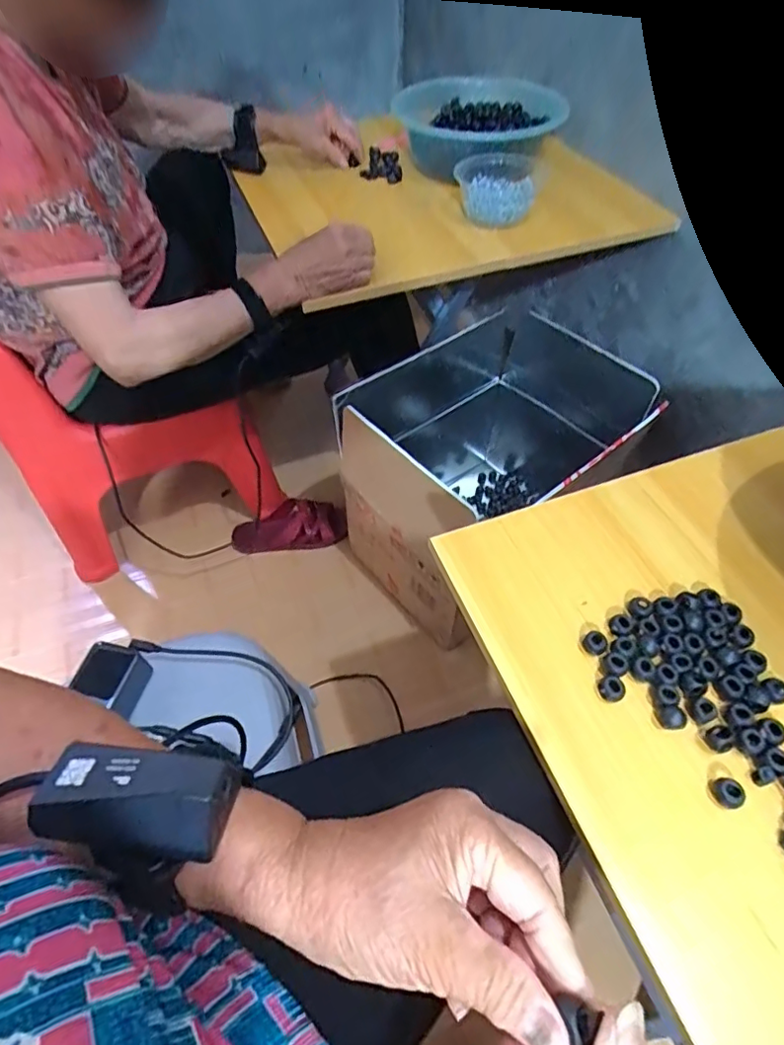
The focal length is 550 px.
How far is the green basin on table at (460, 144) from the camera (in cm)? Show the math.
Endpoints: (410, 154), (567, 100)
True span ~ 30.8 cm
Span in the image = sqrt((567 - 410)**2 + (154 - 100)**2) = 166 px
Depth = focal length * true span / span in the image = 550 * 30.8 / 166 = 102.0 cm
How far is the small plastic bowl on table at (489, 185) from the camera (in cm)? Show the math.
Endpoints: (455, 181), (535, 182)
True span ~ 12.8 cm
Span in the image = sqrt((535 - 455)**2 + (182 - 181)**2) = 80 px
Depth = focal length * true span / span in the image = 550 * 12.8 / 80 = 88.0 cm
